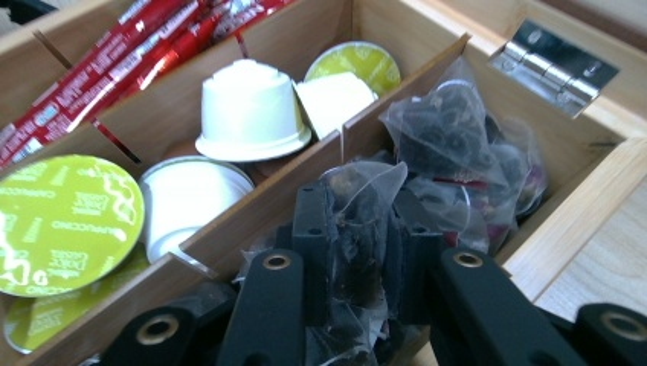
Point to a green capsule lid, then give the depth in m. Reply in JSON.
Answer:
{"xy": [64, 221], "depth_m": 0.115}

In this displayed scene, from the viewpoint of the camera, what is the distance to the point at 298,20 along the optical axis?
161 millimetres

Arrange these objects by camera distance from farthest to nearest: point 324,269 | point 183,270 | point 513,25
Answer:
point 513,25, point 183,270, point 324,269

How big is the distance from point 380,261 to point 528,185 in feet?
0.282

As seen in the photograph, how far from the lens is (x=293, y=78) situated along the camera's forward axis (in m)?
0.184

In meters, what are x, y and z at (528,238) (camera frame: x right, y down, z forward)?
(0.061, 0.017, 0.098)

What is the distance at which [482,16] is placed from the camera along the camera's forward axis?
5.48 inches

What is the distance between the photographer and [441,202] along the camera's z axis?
121mm

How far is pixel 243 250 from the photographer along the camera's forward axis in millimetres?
123

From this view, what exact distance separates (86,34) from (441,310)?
0.202 m

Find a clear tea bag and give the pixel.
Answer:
[359,206]

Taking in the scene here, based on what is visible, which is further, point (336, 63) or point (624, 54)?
point (336, 63)

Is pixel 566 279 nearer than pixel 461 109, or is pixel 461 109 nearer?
pixel 461 109

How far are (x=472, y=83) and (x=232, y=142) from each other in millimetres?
98

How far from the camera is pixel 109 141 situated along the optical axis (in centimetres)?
13.9

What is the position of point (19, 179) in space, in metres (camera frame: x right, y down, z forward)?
(-0.110, -0.001, 0.120)

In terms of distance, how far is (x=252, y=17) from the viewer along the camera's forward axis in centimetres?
17.7

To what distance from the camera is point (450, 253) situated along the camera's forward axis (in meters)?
0.071

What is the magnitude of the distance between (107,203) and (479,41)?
0.160 metres
